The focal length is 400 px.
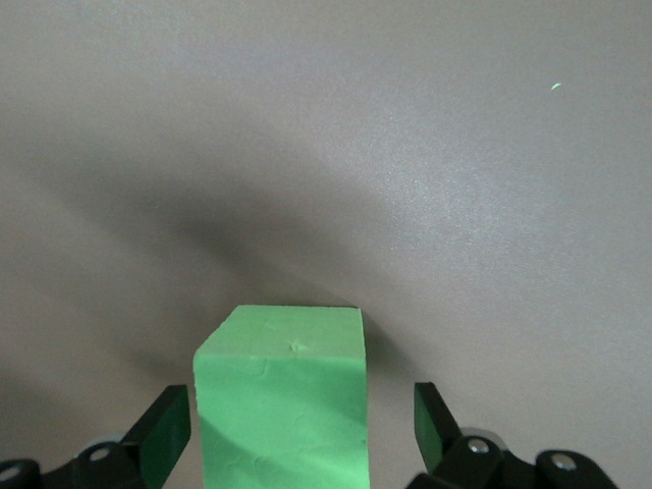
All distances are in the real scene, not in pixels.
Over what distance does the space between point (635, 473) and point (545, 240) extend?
12.4 cm

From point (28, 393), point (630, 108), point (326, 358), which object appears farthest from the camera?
point (28, 393)

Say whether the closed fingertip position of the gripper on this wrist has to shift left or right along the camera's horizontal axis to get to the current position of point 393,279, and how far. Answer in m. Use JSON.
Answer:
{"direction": "right", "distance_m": 0.041}

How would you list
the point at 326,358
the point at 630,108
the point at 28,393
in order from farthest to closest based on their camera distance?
the point at 28,393, the point at 630,108, the point at 326,358

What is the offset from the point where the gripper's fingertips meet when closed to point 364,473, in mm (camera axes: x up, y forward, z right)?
(-17, -32, 23)

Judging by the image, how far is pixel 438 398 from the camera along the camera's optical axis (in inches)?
5.27

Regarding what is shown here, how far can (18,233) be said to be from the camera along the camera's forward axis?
187 millimetres

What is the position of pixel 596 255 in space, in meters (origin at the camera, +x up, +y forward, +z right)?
(-0.004, 0.178, 0.122)

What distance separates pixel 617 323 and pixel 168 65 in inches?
9.32

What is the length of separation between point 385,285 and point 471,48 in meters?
0.11

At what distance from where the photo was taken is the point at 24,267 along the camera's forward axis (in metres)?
0.19

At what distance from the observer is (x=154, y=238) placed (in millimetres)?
185

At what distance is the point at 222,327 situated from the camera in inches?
6.10

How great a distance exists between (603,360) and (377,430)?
0.369ft

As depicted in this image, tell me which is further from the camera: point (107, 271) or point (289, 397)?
point (107, 271)

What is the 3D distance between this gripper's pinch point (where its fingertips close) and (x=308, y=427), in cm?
3.4

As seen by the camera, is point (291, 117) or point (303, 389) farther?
point (291, 117)

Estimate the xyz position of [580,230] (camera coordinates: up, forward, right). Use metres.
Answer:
(0.007, 0.177, 0.114)

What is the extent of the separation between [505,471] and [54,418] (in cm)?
21.2

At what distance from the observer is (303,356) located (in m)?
0.13

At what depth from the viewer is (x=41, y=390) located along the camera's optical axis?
0.20m

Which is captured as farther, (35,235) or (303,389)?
(35,235)

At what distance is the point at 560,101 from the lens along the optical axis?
0.17 metres

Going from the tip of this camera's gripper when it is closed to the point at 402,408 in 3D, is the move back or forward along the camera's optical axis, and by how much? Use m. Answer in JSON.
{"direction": "forward", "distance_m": 0.027}

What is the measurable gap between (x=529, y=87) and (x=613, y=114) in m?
0.04

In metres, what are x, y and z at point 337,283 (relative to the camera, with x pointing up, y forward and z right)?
(-0.018, 0.184, 0.004)

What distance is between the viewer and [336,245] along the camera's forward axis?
18.2cm
